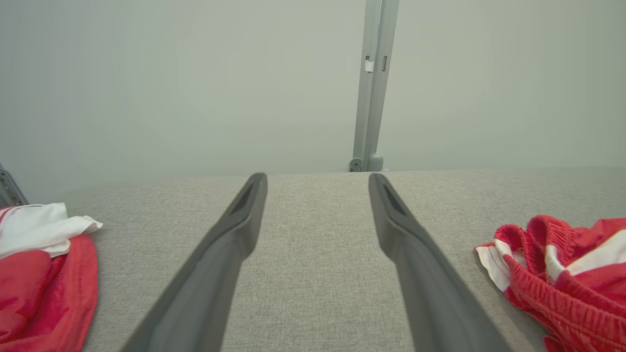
For my depth test, please say which of point <538, 342> and point <196, 59> is the farther object.
point <196, 59>
Is point <396, 106> set back farther from the camera than point <36, 276>? (yes/no)
yes
What's the depth of point <200, 133> in this frame?
636 mm
For this photo, is point <228, 129> or point <363, 287> closer to the camera?
point <363, 287>
How far is point <196, 59> away from point <538, 342>?
674 mm
